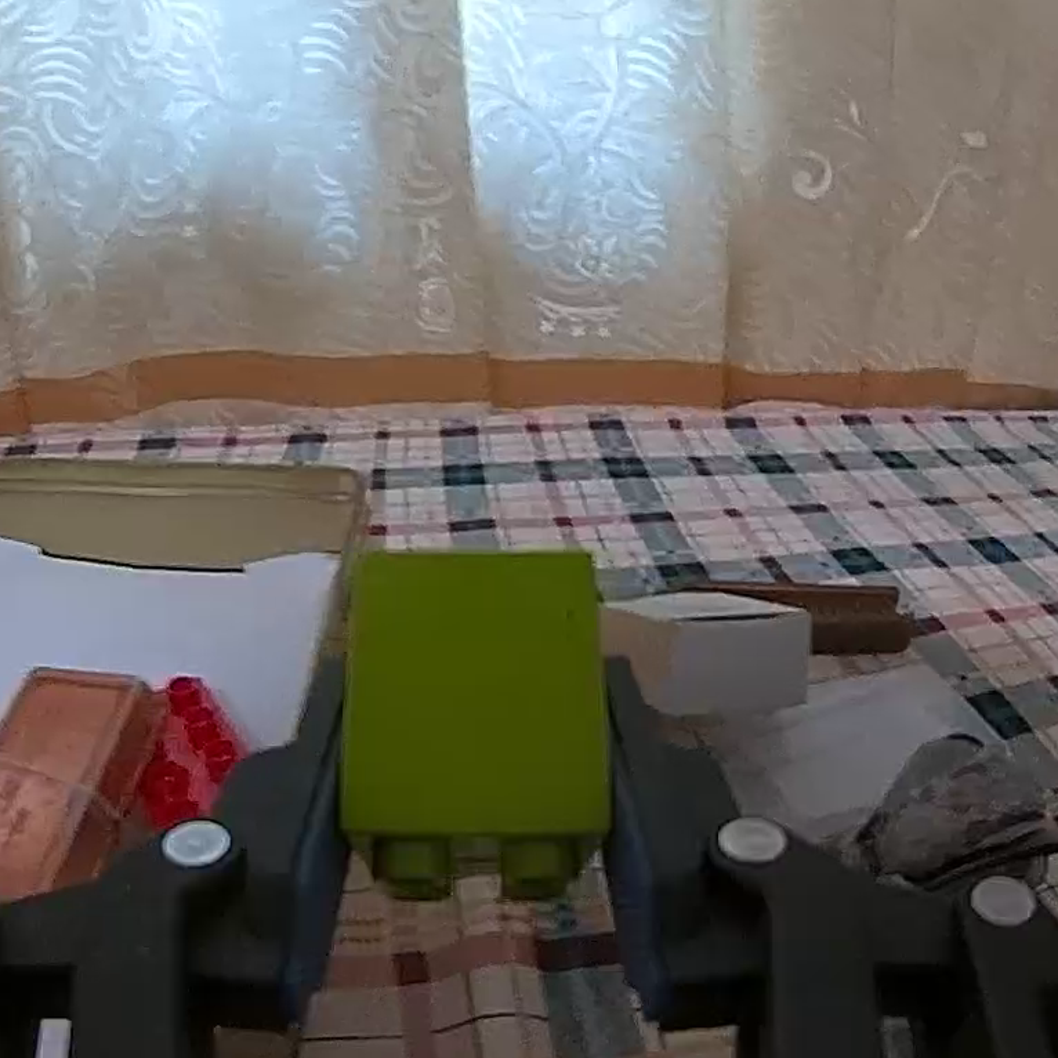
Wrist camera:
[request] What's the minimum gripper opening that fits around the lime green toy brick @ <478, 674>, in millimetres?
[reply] 31 mm
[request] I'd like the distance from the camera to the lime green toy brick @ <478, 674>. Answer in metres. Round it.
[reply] 0.10 m
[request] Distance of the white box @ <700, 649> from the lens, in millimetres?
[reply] 203 mm
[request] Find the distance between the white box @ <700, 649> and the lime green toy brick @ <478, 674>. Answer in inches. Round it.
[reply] 5 in
